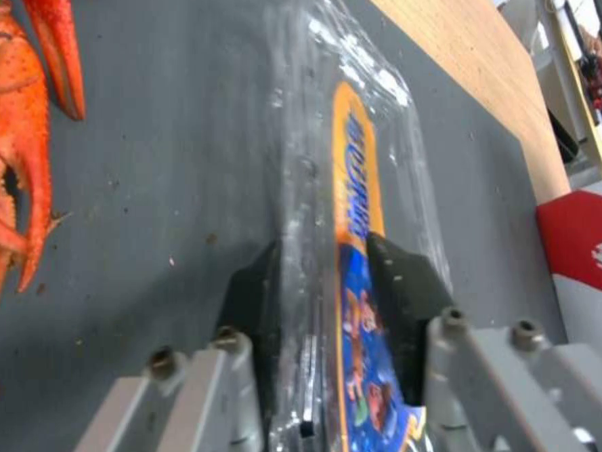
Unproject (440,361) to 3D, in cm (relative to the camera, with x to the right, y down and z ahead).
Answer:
(3.6, 2.6, 8.5)

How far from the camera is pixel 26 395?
84 mm

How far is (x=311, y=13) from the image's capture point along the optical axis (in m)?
0.19

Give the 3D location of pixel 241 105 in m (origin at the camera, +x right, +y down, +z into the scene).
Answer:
(-0.028, -0.043, 0.156)

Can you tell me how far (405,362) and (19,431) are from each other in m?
0.10

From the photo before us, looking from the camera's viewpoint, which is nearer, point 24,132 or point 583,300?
point 24,132

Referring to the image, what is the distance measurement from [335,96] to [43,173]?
12.9 cm

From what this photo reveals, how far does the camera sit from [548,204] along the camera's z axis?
410 millimetres

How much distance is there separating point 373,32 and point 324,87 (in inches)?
4.60

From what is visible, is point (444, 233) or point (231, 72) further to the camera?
point (444, 233)

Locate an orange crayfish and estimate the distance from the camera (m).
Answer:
(14,138), 0.085 m

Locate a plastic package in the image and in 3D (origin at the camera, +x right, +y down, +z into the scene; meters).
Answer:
(353, 159), at (0.026, -0.025, 0.165)

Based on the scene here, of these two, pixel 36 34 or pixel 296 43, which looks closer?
pixel 36 34

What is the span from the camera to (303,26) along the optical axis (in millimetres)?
184

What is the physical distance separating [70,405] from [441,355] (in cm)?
10.1

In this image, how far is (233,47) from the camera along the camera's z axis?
0.16m

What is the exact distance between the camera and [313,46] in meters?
0.18

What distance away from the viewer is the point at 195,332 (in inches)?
4.55

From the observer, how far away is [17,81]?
88 millimetres
